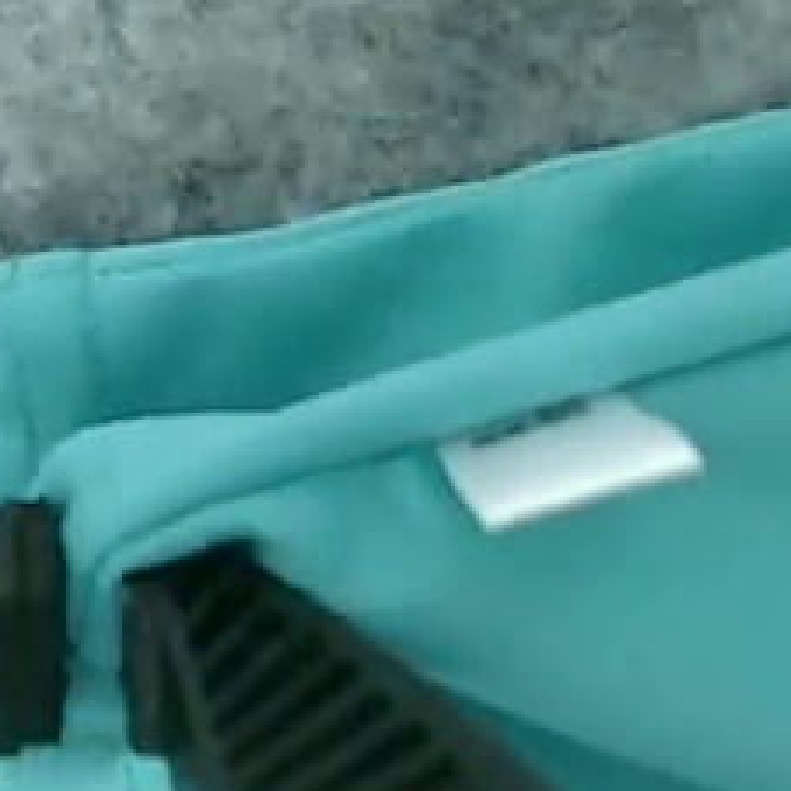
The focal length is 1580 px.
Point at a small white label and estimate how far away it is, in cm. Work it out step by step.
Location: (568, 463)
Edge pixels: (456, 492), (677, 428)
Apparent span = sqrt((677 - 456)^2 + (492 - 428)^2) = 230 px
Real span: about 1.8 cm
Distance from the camera = focal length * real span / apparent span = 1580 * 1.8 / 230 = 12.4 cm
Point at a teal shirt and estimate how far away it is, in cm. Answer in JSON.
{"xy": [740, 596], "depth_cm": 12.7}
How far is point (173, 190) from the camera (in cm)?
14.5
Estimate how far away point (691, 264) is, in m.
0.13
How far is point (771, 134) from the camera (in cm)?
13.1
